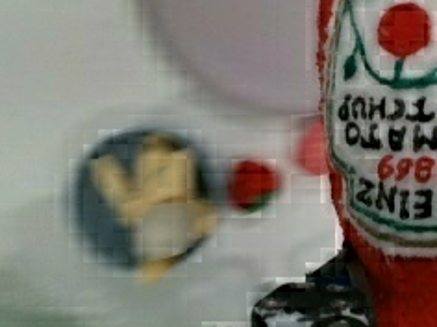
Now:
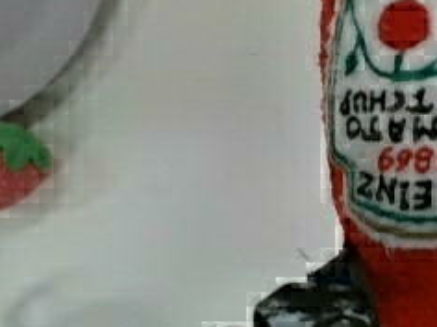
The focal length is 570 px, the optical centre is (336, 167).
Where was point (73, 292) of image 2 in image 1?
out of view
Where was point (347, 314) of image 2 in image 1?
on the gripper
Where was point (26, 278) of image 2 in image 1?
out of view
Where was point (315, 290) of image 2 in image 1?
on the gripper
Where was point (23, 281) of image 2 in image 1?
out of view
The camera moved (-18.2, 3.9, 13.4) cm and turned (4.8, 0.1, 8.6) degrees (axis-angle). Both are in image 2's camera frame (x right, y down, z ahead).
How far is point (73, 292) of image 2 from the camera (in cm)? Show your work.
In image 1: out of view, so can't triangulate
Estimated depth ≈ 32.6 cm
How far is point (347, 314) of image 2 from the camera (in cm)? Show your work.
In image 1: it moves with the camera, so can't triangulate
Estimated depth ≈ 11.4 cm
